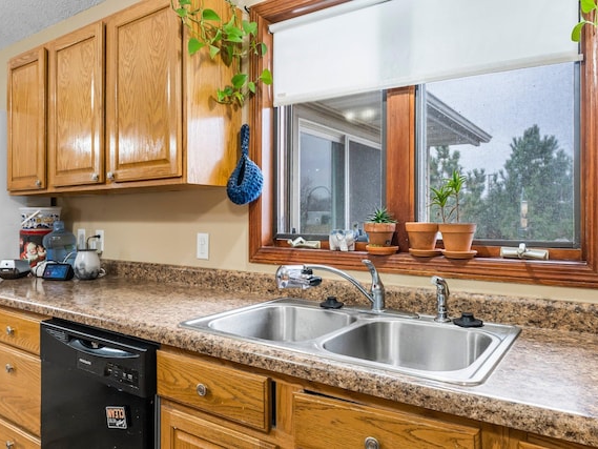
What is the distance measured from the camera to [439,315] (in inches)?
52.3

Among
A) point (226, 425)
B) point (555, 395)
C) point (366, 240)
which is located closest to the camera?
point (555, 395)

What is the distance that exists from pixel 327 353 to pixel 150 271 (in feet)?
4.80

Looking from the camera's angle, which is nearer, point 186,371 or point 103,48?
point 186,371

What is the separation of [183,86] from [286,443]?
4.21 ft

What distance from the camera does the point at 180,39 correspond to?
5.48 feet

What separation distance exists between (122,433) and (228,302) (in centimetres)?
54

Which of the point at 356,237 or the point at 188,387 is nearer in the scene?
the point at 188,387

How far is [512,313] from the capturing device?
1302 mm

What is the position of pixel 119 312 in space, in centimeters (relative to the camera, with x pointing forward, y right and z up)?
(141, -59, -29)

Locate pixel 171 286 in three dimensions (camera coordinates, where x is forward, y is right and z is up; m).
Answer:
(2.01, -0.59, -0.29)

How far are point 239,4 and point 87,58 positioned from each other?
2.45ft

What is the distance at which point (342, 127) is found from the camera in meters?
1.83

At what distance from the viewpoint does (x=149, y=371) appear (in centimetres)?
124

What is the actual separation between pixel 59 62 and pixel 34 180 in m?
0.62

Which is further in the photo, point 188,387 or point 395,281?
point 395,281

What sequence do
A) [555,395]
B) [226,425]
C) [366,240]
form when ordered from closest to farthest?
1. [555,395]
2. [226,425]
3. [366,240]

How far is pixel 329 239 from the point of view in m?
1.75

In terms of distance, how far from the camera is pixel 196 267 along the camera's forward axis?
2048mm

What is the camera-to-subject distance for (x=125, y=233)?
93.8 inches

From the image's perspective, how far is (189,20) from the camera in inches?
65.5

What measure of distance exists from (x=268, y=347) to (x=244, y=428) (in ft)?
0.71

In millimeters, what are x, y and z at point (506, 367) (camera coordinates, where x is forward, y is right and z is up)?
(931, 438, -302)
